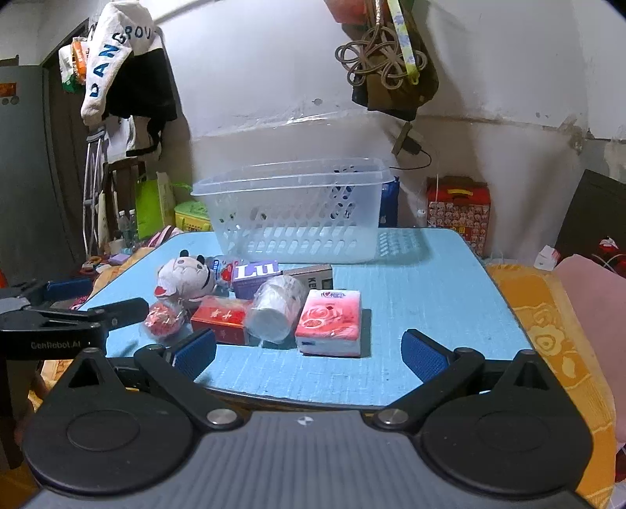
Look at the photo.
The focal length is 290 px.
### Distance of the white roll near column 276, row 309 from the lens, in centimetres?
About 24.7 cm

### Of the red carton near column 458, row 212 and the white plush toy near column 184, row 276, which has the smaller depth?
The white plush toy

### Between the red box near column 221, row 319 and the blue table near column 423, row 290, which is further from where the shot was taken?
The blue table

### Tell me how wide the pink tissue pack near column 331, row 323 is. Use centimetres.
About 5.5 cm

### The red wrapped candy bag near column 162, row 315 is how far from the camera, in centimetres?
About 26.8 cm

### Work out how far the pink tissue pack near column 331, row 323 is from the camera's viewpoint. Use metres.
About 0.246 m

